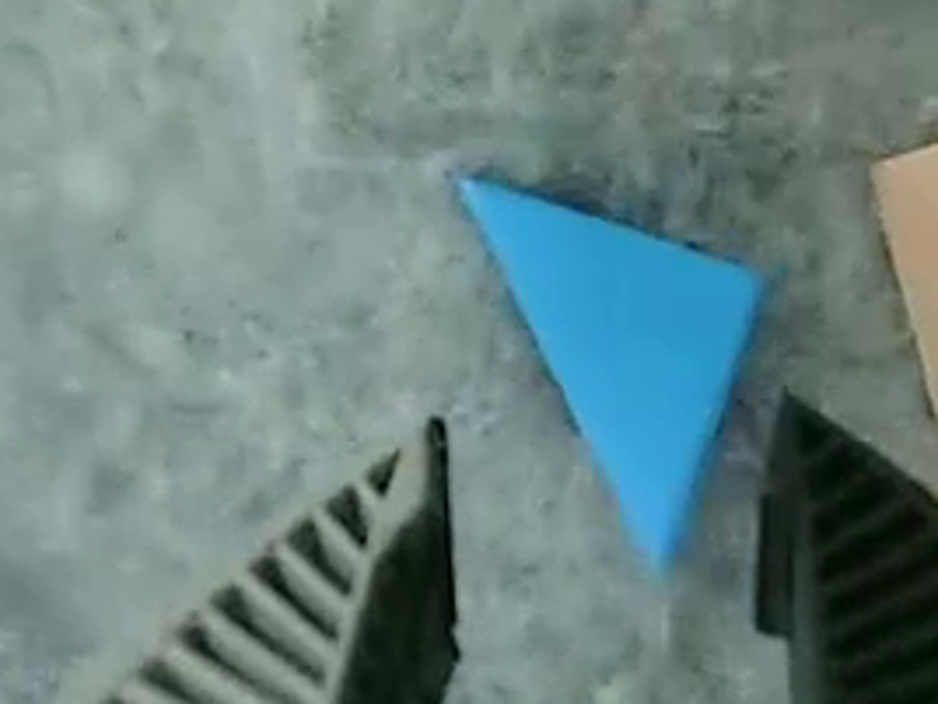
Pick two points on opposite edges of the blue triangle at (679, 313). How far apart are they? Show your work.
True size ~ 2.4 cm
Edge pixels: (554, 377), (756, 274)
Apparent size = sqrt((756 - 554)**2 + (377 - 274)**2) = 227 px
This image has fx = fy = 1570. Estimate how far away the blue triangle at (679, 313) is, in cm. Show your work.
Depth = focal length * true size / apparent size = 1570 * 2.4 / 227 = 16.6 cm
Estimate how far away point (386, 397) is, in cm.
17.4
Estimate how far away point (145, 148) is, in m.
0.173
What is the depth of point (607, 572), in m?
0.175
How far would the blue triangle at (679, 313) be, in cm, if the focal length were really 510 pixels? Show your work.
Depth = focal length * true size / apparent size = 510 * 2.4 / 227 = 5.4 cm
